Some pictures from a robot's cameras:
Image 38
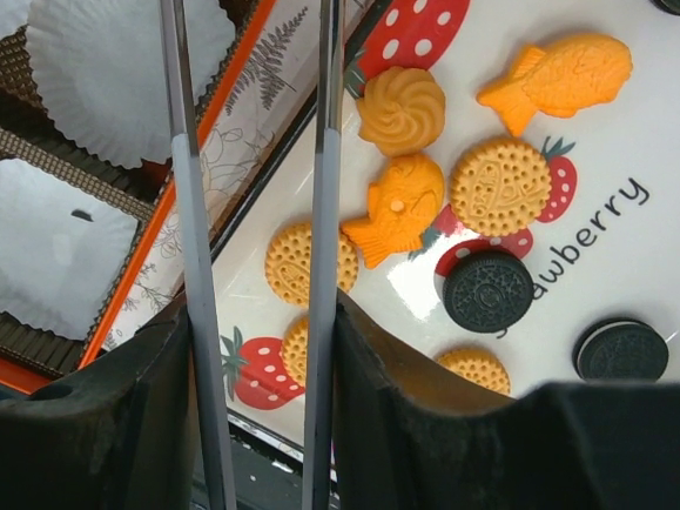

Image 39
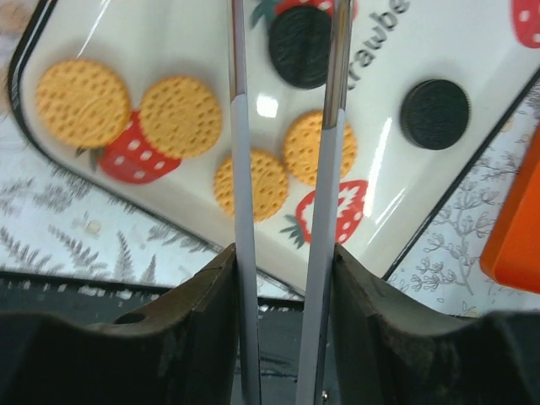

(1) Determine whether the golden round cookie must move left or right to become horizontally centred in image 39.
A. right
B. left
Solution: A
